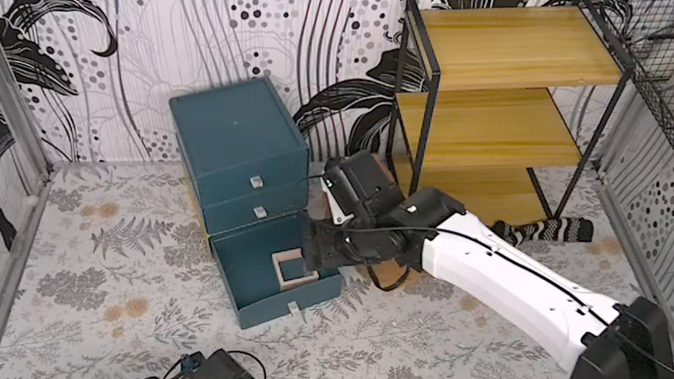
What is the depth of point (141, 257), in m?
1.092
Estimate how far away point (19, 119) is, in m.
1.158
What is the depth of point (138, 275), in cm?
107.0
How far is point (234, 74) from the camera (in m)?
1.114
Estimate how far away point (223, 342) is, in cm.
97.8
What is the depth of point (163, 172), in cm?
123.6
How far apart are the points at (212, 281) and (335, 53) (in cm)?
47.1
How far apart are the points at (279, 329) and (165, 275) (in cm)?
23.5
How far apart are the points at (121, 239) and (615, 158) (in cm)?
101.4
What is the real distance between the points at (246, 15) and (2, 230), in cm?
61.1
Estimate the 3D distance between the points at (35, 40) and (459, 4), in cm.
74.2
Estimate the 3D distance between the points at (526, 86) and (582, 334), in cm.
76.2
